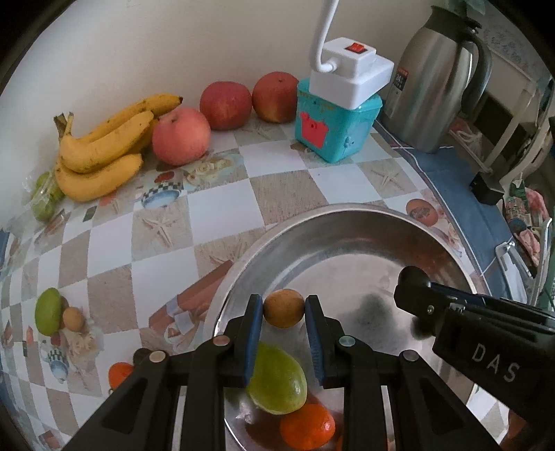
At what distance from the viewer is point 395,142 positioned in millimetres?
271

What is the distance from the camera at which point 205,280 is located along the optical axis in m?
0.162

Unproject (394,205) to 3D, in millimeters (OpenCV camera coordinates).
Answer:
(124, -42, 208)

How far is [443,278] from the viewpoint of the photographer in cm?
15.5

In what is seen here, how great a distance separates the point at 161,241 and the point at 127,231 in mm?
48

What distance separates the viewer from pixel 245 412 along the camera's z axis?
4.22 inches

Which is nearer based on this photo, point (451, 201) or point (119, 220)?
point (119, 220)

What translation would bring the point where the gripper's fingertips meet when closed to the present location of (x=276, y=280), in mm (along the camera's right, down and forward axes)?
(-3, -7, 28)

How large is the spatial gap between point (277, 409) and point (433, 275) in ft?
0.563

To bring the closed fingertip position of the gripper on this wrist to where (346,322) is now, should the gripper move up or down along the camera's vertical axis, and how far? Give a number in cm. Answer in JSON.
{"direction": "down", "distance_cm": 2.6}

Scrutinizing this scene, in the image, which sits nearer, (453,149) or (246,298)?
(246,298)

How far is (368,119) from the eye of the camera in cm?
19.0

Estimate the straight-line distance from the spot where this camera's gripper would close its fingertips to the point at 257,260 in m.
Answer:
0.031

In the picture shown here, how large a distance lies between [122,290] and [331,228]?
19.2 centimetres

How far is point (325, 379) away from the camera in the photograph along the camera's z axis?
0.064 m

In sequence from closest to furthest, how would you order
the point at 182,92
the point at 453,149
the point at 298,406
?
the point at 298,406 < the point at 182,92 < the point at 453,149

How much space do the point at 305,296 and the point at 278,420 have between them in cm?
9.9

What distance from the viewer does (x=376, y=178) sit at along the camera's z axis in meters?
0.226

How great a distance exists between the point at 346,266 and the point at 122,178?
26.0 centimetres

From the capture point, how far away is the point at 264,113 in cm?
25.1

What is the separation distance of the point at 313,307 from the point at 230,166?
0.592 ft

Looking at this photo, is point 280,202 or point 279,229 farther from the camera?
point 280,202

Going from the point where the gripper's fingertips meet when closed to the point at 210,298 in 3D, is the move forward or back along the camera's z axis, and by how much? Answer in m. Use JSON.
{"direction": "forward", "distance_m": 0.026}

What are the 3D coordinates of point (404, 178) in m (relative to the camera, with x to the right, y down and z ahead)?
(0.158, -0.084, 0.231)

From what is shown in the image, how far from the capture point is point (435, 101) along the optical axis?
0.672 ft

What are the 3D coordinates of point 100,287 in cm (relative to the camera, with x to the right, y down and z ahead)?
(-17.5, 4.2, 14.9)

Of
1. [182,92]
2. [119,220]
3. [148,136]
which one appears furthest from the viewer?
[182,92]
